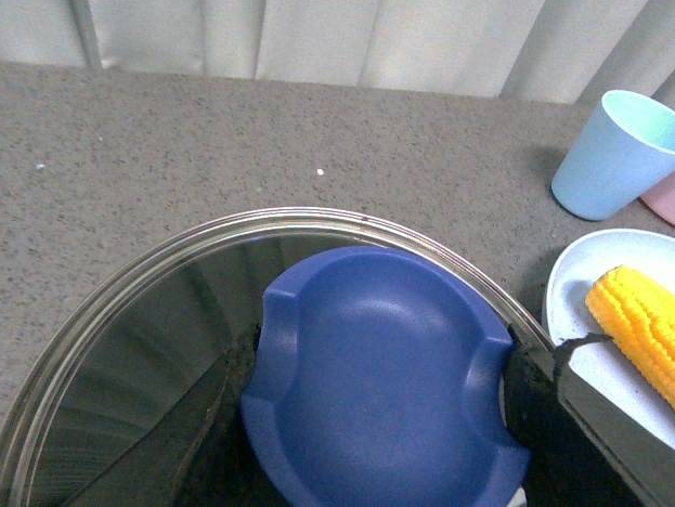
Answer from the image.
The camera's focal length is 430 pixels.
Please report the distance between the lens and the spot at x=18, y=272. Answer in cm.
Estimated at 23.1 centimeters.

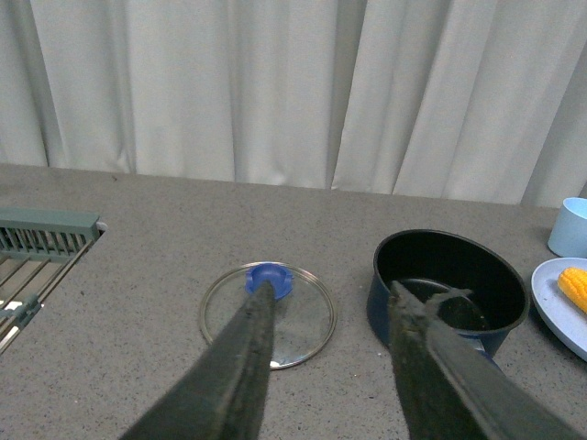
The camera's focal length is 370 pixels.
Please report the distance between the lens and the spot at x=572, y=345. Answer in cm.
Estimated at 42.2 centimeters.

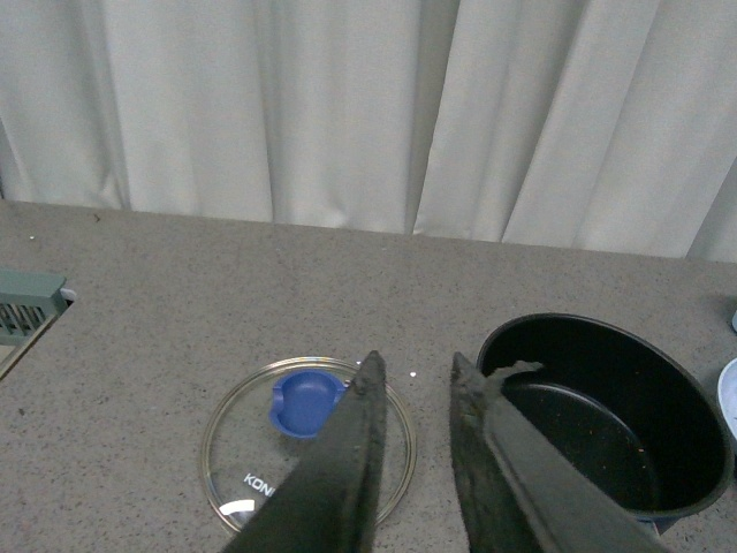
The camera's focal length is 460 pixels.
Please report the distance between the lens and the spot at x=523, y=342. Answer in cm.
Estimated at 39.8 centimeters.

